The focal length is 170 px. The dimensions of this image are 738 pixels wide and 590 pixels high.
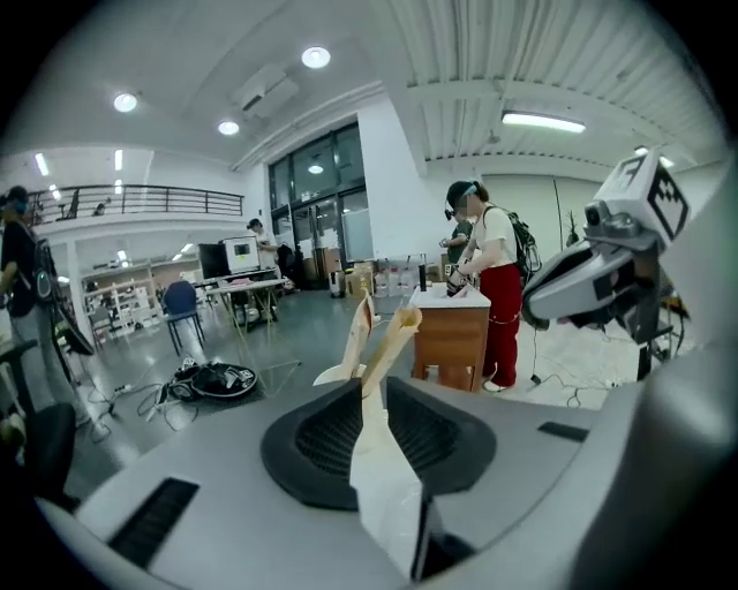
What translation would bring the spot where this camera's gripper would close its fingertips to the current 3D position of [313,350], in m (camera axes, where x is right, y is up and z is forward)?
(-0.517, -0.467, 1.354)

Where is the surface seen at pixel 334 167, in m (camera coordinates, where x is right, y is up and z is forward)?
(-0.929, 3.296, 3.960)

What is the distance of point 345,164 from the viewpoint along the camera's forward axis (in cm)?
389.8

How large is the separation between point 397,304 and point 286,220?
4.372 meters

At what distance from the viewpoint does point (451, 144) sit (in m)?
2.295

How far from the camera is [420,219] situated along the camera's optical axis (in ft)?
10.819

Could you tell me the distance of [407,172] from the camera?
3140 millimetres

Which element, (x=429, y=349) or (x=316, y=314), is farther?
(x=316, y=314)

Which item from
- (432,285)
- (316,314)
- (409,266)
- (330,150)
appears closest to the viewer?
(432,285)

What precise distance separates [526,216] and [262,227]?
4.978m

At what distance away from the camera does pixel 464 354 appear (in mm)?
865

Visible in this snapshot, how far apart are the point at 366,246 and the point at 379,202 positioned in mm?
1131

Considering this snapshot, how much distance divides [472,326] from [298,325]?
197.2 cm

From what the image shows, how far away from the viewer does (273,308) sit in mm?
3046

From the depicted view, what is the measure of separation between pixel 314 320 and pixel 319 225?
3210 mm

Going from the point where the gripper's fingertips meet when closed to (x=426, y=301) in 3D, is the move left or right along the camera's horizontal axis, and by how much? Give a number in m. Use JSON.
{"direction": "right", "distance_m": 0.290}

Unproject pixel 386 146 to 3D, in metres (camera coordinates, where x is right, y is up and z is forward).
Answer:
(0.358, 3.163, 3.114)

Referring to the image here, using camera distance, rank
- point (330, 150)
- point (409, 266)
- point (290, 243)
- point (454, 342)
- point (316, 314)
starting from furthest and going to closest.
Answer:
point (290, 243) > point (330, 150) > point (409, 266) > point (316, 314) > point (454, 342)

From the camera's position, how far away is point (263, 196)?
4.517 metres

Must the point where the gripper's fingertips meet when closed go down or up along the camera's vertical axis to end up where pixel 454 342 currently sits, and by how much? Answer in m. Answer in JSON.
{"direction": "down", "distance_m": 0.220}

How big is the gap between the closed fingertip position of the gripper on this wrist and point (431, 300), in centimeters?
87.0

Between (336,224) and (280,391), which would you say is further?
(336,224)

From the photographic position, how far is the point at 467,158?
2.653 m

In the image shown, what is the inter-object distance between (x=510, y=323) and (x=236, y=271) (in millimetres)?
2832

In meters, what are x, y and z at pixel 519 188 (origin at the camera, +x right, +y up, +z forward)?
(2.941, 2.061, 2.494)

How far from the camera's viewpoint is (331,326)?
6.648 ft
